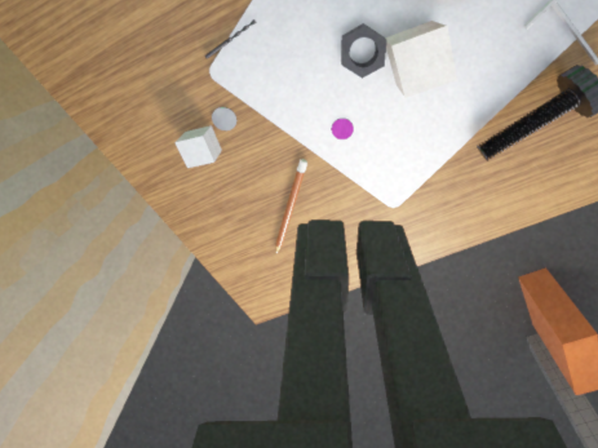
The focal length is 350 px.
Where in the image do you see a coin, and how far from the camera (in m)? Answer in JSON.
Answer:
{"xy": [342, 128], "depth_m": 0.345}

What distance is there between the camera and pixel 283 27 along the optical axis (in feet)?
0.967

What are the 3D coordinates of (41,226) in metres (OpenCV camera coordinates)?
(-0.364, -0.003, 0.550)

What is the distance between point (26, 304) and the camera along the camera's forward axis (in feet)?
1.654

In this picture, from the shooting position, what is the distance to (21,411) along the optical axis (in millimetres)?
468

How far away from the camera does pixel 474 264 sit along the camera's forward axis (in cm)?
129.5

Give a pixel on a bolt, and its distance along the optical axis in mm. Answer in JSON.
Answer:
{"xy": [575, 94], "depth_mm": 278}

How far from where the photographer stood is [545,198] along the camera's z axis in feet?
1.245

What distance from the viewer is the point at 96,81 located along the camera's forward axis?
13.41 inches

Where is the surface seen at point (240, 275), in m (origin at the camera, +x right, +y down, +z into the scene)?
(-0.072, 0.063, 0.481)

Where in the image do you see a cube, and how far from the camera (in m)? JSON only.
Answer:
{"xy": [199, 146], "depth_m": 0.342}

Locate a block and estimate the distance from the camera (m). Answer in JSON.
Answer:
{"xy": [421, 58], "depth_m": 0.260}

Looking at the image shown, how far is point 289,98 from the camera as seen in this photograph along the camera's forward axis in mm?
333

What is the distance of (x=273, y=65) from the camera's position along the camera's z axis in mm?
315

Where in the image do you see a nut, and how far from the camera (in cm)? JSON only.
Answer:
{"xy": [373, 61], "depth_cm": 29.0}
